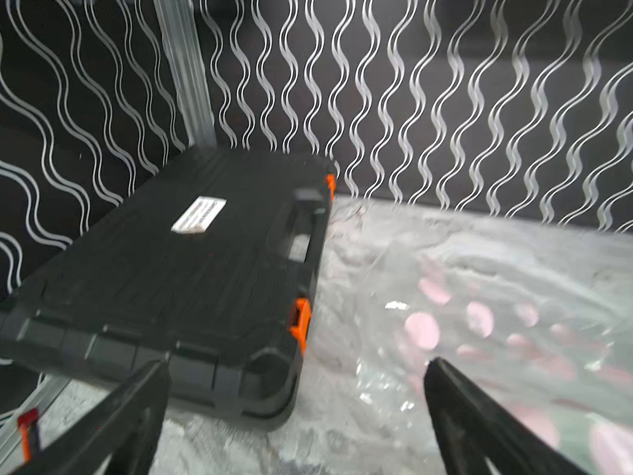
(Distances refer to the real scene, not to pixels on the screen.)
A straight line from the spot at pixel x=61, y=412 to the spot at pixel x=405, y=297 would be 36.0 centimeters long.
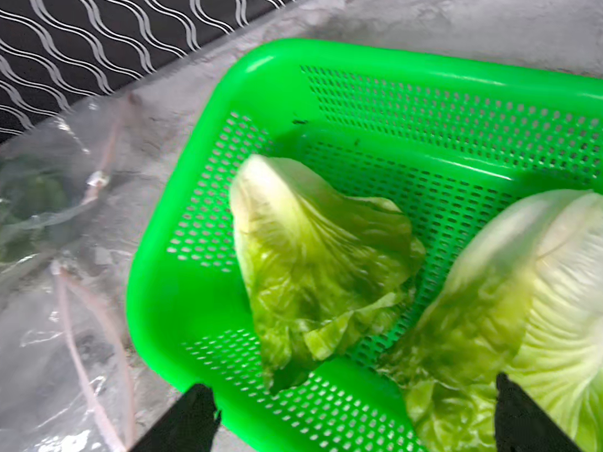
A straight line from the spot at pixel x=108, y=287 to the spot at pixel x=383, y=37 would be 41.6 centimeters long.
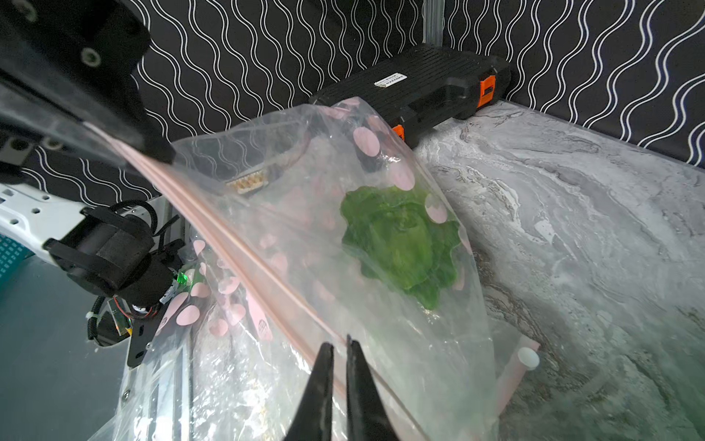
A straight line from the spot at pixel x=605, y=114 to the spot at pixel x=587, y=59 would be 9.5 centimeters long.
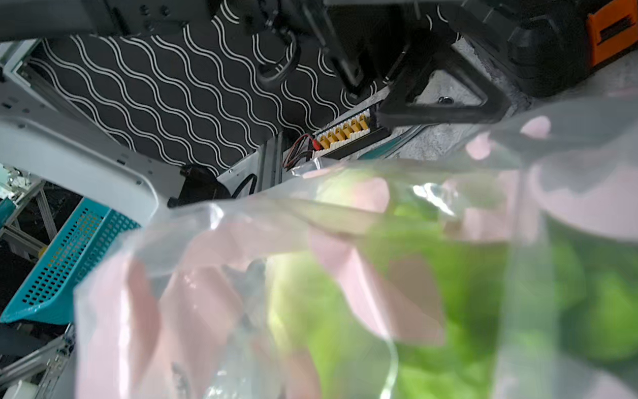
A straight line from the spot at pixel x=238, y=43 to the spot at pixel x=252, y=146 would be 19.1 centimeters long.
